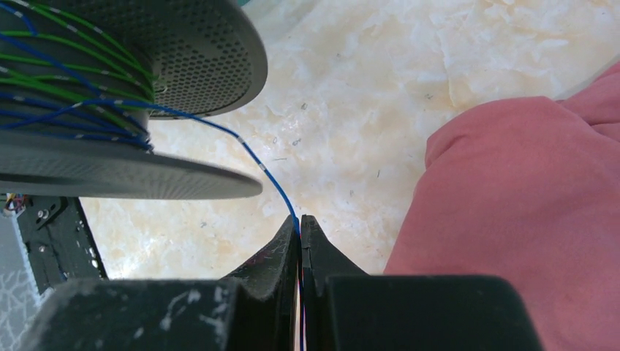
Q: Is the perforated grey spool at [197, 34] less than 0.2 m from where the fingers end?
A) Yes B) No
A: A
